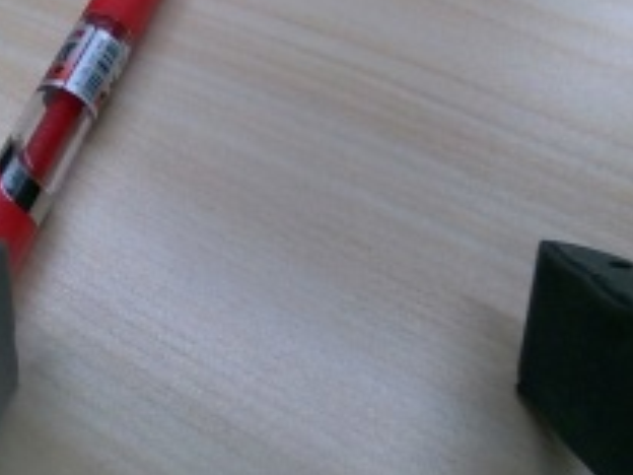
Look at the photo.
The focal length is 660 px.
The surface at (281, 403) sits 10.2 cm from the camera.
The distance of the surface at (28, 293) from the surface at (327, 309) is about 5.0 cm.
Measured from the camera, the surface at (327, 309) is 11.1 cm away.
